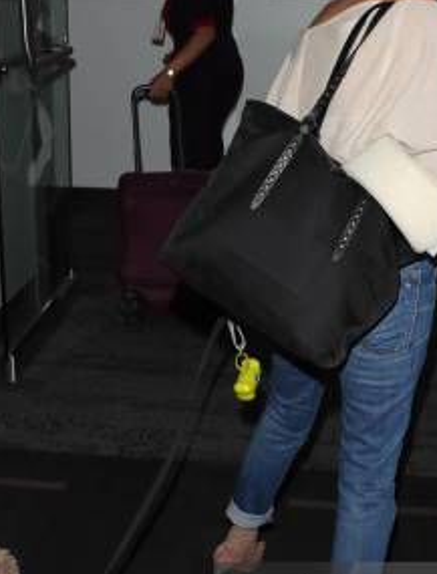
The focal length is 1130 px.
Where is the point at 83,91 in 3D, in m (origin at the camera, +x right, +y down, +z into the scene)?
(-0.75, -1.08, 6.47)

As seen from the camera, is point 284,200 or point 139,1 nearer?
point 284,200

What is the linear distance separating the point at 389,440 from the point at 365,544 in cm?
23

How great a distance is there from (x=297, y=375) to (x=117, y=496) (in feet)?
3.21

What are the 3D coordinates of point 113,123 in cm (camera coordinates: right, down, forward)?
(-58, -90, 648)

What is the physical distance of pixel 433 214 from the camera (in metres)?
1.80

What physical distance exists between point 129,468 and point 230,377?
78 cm

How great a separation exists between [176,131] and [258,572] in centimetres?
277

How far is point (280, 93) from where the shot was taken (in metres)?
2.05

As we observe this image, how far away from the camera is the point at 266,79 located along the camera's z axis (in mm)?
6258

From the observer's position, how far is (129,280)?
442 centimetres

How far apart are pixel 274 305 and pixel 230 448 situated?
5.30ft

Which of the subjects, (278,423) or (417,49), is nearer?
(417,49)

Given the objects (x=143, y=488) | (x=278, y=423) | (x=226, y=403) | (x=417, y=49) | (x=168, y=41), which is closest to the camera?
(x=417, y=49)

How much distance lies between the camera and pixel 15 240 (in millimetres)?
4183

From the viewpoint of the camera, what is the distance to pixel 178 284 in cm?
437

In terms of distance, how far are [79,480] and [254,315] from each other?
1449 millimetres

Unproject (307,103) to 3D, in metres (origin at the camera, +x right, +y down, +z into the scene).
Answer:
(0.15, -0.31, 1.99)

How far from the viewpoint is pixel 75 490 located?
3.09 metres

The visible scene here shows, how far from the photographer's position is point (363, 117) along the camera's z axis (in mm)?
1849

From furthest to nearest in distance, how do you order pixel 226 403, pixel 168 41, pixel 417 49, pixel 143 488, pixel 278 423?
1. pixel 168 41
2. pixel 226 403
3. pixel 143 488
4. pixel 278 423
5. pixel 417 49

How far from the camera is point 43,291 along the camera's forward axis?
14.8 feet

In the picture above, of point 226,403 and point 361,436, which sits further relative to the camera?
point 226,403
